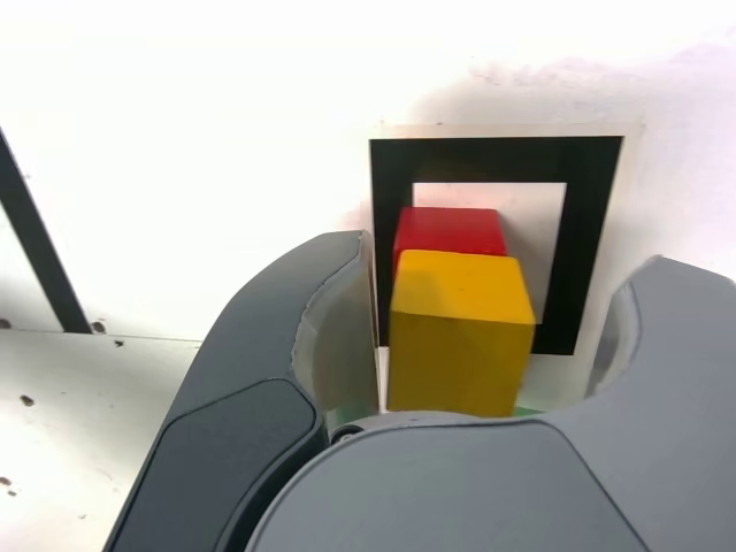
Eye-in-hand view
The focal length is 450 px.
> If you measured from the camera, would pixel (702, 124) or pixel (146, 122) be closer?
pixel (702, 124)
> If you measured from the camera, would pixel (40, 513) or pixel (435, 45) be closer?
pixel (435, 45)
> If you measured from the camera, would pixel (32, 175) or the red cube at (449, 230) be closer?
red cube at (449, 230)
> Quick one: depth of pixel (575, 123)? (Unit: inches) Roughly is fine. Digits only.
7
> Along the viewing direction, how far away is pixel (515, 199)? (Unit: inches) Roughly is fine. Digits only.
7
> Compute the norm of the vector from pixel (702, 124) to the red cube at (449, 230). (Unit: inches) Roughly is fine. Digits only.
4
